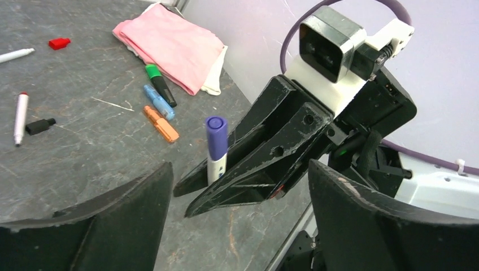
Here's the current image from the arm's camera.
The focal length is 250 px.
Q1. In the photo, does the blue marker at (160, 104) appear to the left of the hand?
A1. Yes.

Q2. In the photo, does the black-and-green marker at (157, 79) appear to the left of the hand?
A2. Yes.

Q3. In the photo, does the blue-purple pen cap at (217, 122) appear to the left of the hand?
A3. Yes.

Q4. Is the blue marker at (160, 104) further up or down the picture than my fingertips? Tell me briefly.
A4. The blue marker at (160, 104) is further up in the picture.

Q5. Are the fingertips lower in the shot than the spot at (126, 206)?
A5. No.

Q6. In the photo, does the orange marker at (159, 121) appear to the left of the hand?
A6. Yes.

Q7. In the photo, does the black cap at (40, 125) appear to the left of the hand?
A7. Yes.

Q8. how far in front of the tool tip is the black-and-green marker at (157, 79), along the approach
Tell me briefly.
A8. The gripper's remaining advance to be level with the black-and-green marker at (157, 79) is 33.4 cm.

